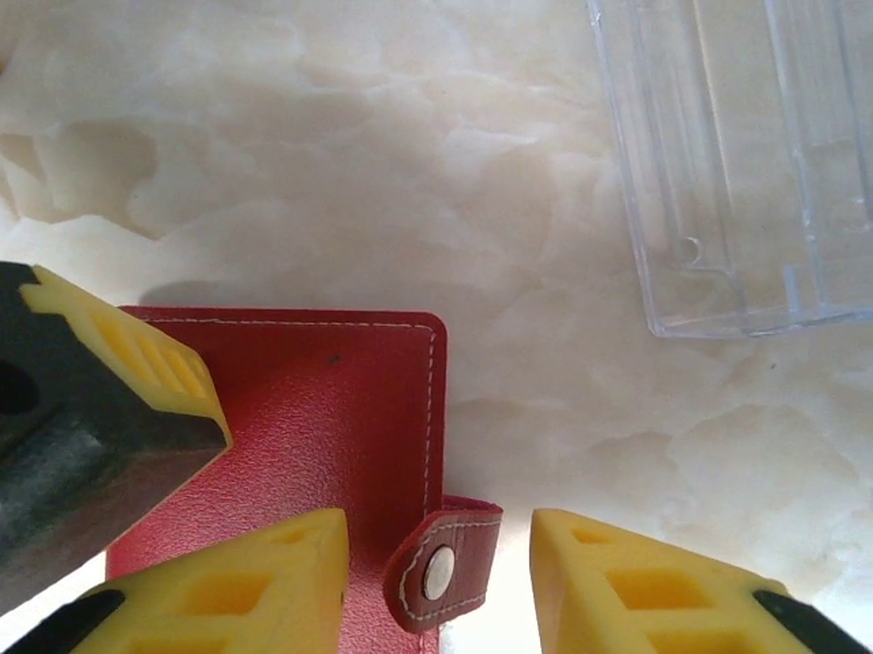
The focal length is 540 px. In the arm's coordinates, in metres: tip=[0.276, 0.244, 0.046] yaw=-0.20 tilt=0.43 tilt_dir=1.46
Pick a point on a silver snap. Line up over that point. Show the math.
Silver snap: at (441, 566)
Spot straight below the gripper: (442, 513)
Gap right in the picture ≈ -0.001 m
Gap up in the picture ≈ -0.011 m
Picture right, in the arm's axes = (cos(yaw), sin(yaw)) = (cos(-0.20), sin(-0.20)) = (0.980, -0.199)
Picture up, in the arm's axes = (-sin(yaw), cos(yaw)) = (0.199, 0.980)
Move = gap right × picture right + gap up × picture up = -0.001 × (0.980, -0.199) + (-0.011) × (0.199, 0.980) = (-0.003, -0.011) m
New position = tip + move = (0.276, 0.244) + (-0.003, -0.011) = (0.273, 0.233) m
Length of the move = √((-0.003)² + (-0.011)²) = 0.011 m
Lined up already (within 0.02 m)? 0.011 < 0.02, so yes
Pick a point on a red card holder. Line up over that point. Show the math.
Red card holder: at (332, 395)
Spot straight below the gripper: (442, 513)
Gap right in the picture ≈ -0.024 m
Gap up in the picture ≈ 0.021 m
Picture right, in the arm's axes = (cos(yaw), sin(yaw)) = (cos(-0.20), sin(-0.20)) = (0.980, -0.199)
Picture up, in the arm's axes = (-sin(yaw), cos(yaw)) = (0.199, 0.980)
Move = gap right × picture right + gap up × picture up = -0.024 × (0.980, -0.199) + 0.021 × (0.199, 0.980) = (-0.019, 0.025) m
New position = tip + move = (0.276, 0.244) + (-0.019, 0.025) = (0.257, 0.269) m
Length of the move = √((-0.019)² + 0.025²) = 0.031 m
Lined up already (within 0.02 m)? 0.031 ≥ 0.02, so no
